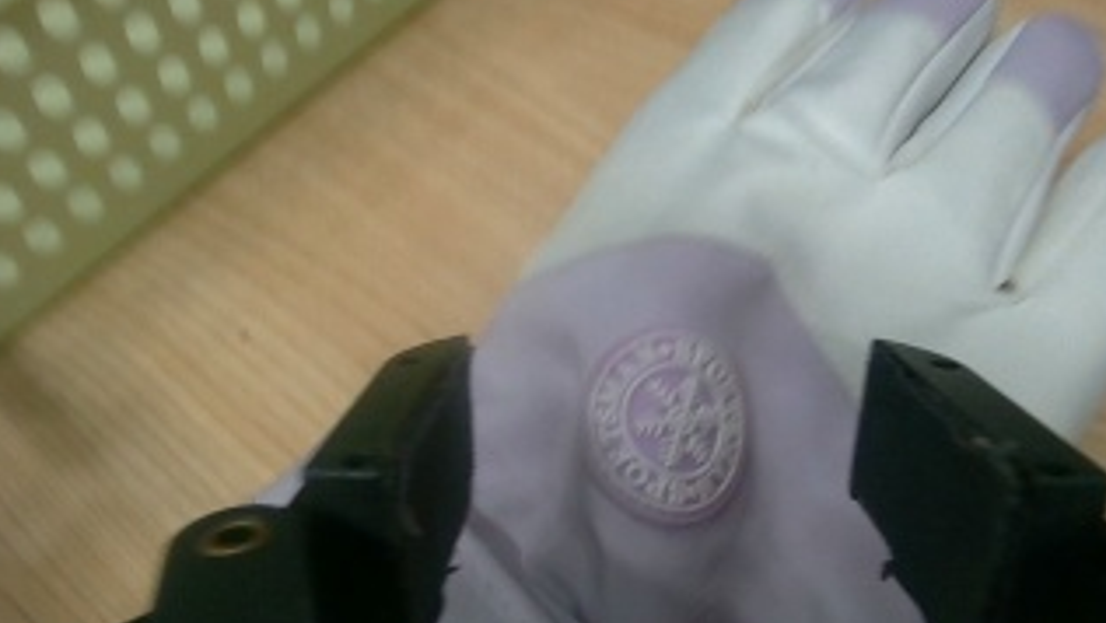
1. Measure the width of the round lilac badge from the image. Report lengths in inches. Tell me briefly.
Just about 1.0 inches.
2. How distant is the light yellow-green basket located at column 75, row 68 from the round lilac badge located at column 666, row 404, in inches? Tell me briefly.
Estimated: 7.6 inches.
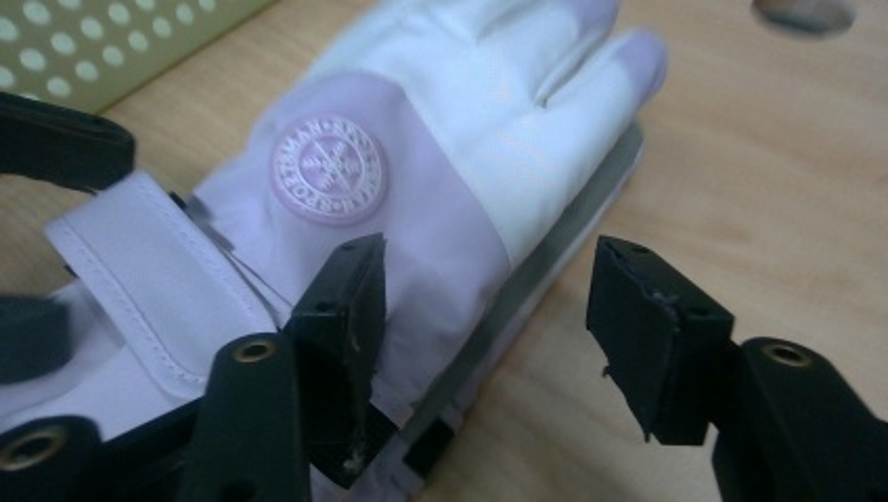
3. How distant is the glove located at column 438, row 137 from the round lilac badge located at column 327, row 168, in inches? Tell me briefly.
Estimated: 1.3 inches.
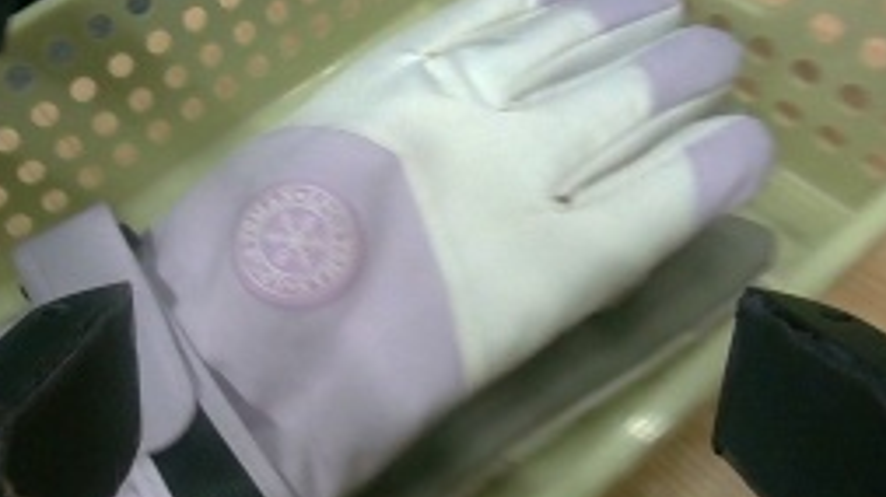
4. How distant is the glove located at column 499, row 166 from the light yellow-green basket located at column 159, row 61, in inches? Tell me briefly.
Estimated: 5.5 inches.
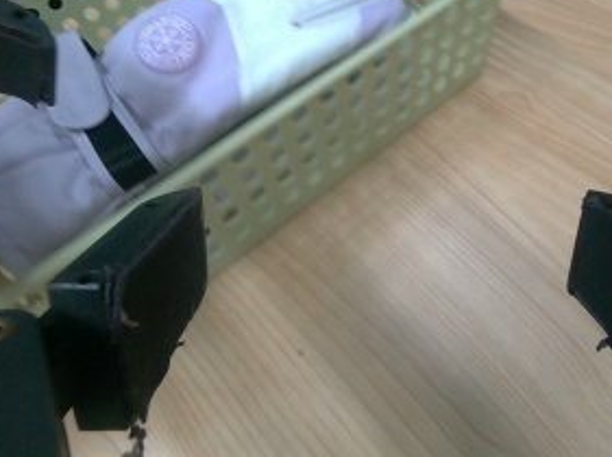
5. How distant is the glove located at column 44, row 168 from the round lilac badge located at column 170, row 38, in inches? Tell me briefly.
Estimated: 3.2 inches.
